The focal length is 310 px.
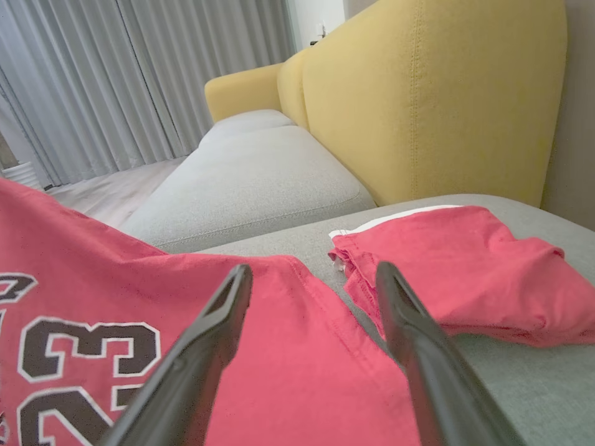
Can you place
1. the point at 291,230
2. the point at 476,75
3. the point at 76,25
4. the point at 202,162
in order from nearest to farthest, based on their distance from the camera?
the point at 291,230 < the point at 476,75 < the point at 202,162 < the point at 76,25

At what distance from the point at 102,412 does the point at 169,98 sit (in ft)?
11.876

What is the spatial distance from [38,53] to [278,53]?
228.0 cm

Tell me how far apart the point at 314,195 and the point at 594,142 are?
0.482 meters

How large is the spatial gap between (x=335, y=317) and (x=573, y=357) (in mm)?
151

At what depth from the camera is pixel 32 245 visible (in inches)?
9.05

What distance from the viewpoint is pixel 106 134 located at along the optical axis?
3334 mm

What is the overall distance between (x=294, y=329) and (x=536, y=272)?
0.557 feet

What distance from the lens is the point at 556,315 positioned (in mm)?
169

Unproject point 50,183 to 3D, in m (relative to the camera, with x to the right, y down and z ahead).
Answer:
(-2.673, -0.427, 3.400)

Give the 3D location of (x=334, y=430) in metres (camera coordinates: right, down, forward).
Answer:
(0.020, 0.114, 0.159)

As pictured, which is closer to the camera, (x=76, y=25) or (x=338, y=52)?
(x=338, y=52)

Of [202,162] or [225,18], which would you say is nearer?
[202,162]

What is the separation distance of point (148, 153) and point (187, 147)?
41.7 centimetres

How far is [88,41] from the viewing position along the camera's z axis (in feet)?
9.917

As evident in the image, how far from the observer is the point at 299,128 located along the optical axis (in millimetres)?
1363

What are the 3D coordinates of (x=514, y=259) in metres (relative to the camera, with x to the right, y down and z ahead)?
(0.165, 0.027, 0.223)

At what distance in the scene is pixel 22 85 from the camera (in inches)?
120.64

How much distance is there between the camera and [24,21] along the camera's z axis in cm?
289.1

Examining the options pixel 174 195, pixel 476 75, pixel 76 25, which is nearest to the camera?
pixel 476 75

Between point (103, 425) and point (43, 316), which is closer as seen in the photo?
point (103, 425)

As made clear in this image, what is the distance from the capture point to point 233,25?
314.2 cm

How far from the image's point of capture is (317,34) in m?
2.193
